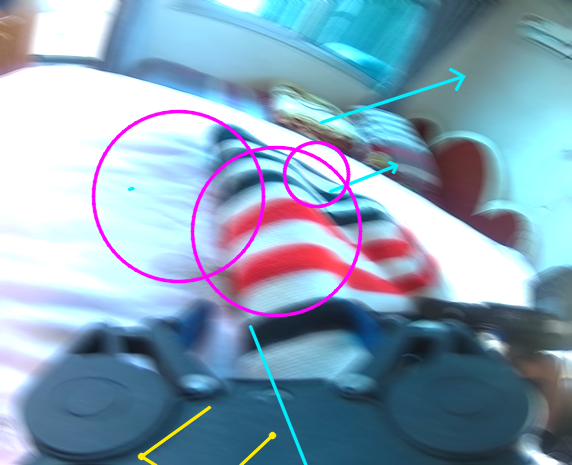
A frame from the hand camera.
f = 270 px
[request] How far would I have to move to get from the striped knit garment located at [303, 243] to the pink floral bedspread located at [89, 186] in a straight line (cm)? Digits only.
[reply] 16.2
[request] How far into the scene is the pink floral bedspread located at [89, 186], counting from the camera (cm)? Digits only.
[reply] 15.9
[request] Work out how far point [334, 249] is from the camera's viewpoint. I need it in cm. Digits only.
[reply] 16.8
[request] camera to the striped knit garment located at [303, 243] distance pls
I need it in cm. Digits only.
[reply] 14.7
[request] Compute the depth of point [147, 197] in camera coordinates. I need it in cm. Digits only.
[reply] 18.3
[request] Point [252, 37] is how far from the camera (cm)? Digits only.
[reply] 129.8
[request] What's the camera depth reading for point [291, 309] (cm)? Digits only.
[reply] 12.2
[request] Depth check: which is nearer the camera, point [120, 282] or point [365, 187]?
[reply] point [120, 282]
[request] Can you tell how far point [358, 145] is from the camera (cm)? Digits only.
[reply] 129.0
